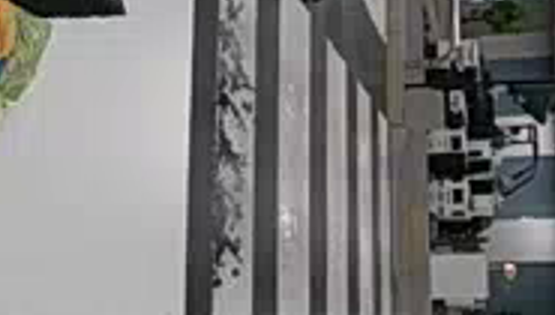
relative depth pixel column 346, row 28 wrt pixel column 178, row 148: 4.3 m
pixel column 433, row 127 camera distance: 6.9 m
extra camera distance pixel column 373, row 163 compared to pixel column 85, row 268: 5.1 m
pixel column 76, row 85 distance from viewpoint: 0.5 m
